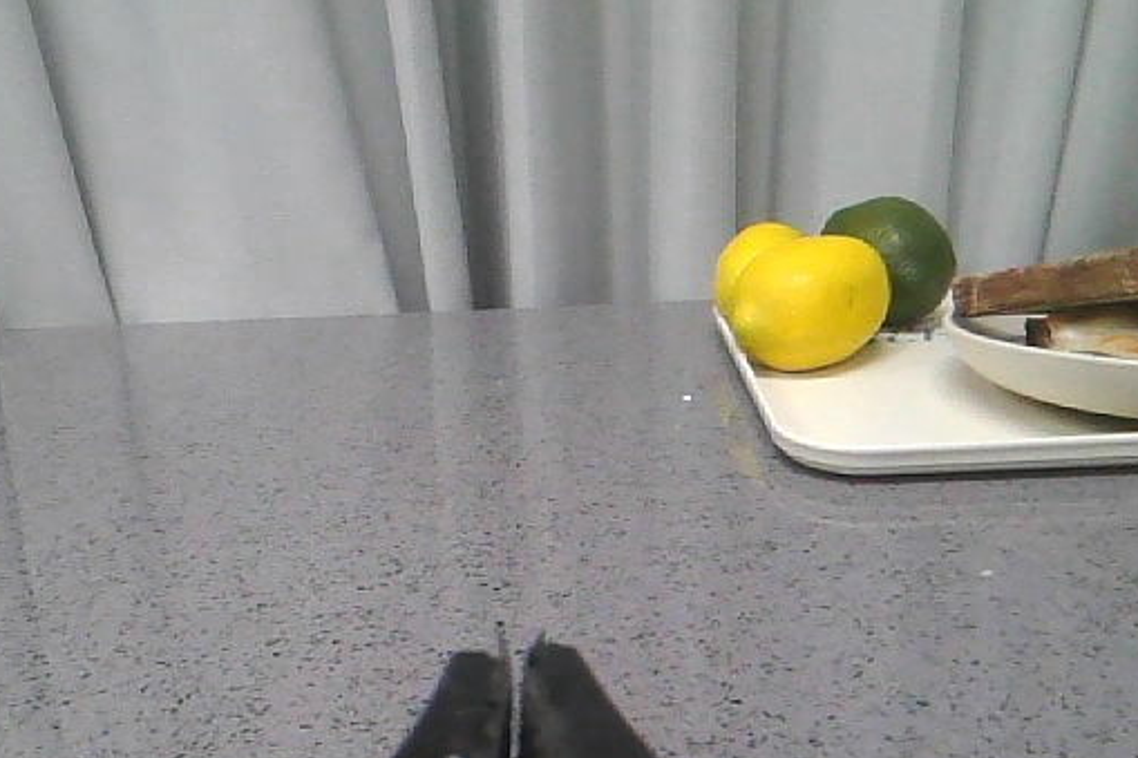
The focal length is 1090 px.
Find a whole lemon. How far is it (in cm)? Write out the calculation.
Position in the image: (810, 300)
Endpoints: (733, 324), (885, 281)
Size in pixels = √((885 - 733)² + (324 - 281)²) = 158 px
Physical size ≈ 7.4 cm
Distance = focal length × physical size / size in pixels = 1090 × 7.4 / 158 = 51.1 cm
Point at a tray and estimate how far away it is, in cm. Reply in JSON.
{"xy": [890, 412], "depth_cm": 46.8}
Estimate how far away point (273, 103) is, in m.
0.677
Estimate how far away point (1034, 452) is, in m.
0.399
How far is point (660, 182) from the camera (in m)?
0.695
